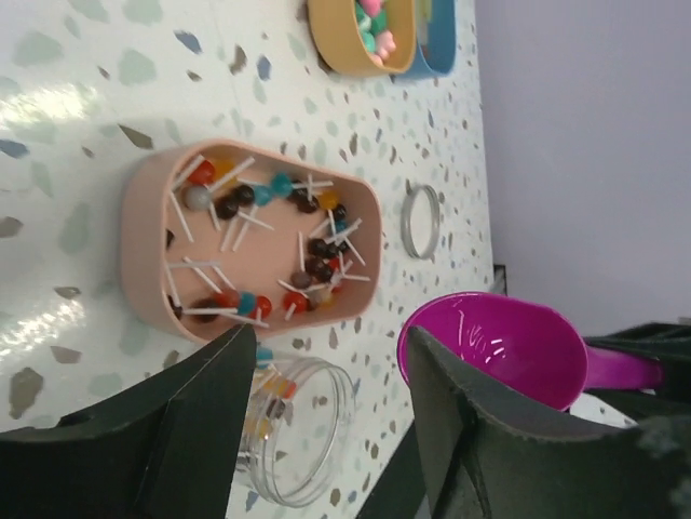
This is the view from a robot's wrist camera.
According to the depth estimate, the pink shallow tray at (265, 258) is 28.1 centimeters from the camera.
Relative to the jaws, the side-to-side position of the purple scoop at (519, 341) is 10.1 centimeters right.
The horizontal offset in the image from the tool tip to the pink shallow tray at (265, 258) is 4.9 centimeters left.
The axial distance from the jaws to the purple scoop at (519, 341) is 4.1 centimeters.
